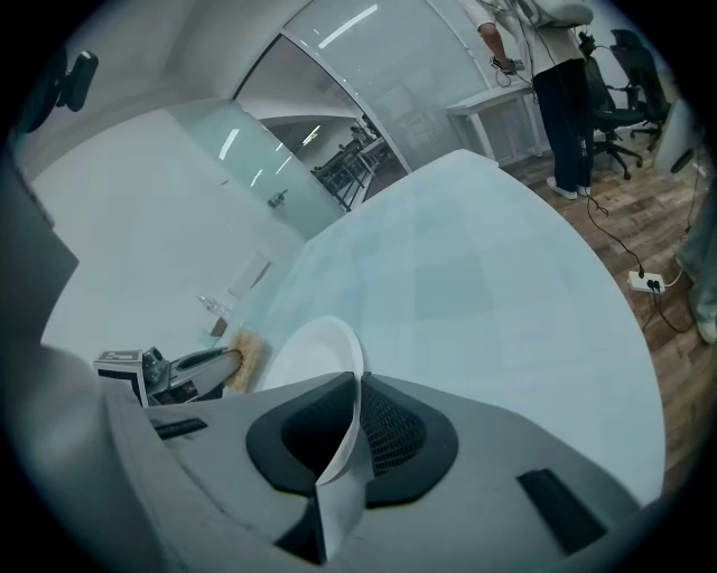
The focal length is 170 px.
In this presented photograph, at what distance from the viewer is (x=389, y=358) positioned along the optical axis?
0.112 meters

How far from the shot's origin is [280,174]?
50.85 inches

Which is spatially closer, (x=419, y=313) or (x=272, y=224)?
(x=419, y=313)

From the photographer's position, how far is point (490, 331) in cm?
8.0

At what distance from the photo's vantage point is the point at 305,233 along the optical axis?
53.81 inches

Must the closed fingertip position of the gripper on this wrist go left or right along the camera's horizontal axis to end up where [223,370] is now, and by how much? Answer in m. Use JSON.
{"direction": "left", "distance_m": 0.159}

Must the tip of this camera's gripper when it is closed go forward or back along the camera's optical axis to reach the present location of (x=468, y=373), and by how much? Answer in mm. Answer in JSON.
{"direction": "back", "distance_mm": 31}

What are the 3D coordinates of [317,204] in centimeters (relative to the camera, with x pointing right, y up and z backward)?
(-41.7, 82.1, -158.1)

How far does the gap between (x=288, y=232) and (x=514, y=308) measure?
54.82 inches

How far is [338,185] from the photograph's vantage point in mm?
3079

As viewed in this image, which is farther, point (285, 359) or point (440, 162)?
point (440, 162)

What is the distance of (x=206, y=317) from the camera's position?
2.231 ft

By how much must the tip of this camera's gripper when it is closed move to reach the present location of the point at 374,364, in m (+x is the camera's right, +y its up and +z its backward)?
(0.019, -0.006, -0.012)

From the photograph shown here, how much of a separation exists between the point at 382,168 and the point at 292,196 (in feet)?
10.794

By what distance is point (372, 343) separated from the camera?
5.09 inches

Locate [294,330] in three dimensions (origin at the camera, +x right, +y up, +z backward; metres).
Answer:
(-0.090, -0.063, -0.222)

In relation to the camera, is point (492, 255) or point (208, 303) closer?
point (492, 255)

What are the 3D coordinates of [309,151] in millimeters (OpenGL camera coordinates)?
(-1173, 3197, -3320)

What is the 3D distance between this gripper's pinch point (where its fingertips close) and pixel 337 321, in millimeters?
50

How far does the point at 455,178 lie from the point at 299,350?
0.290m

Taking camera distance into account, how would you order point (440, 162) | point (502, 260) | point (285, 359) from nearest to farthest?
point (502, 260), point (285, 359), point (440, 162)

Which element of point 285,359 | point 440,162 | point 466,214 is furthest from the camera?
point 440,162

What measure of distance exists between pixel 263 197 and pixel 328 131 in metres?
3.299

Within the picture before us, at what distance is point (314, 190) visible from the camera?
159.7 centimetres

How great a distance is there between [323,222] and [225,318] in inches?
47.52

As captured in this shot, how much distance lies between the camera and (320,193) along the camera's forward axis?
167.5 centimetres

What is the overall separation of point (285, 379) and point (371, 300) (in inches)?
4.99
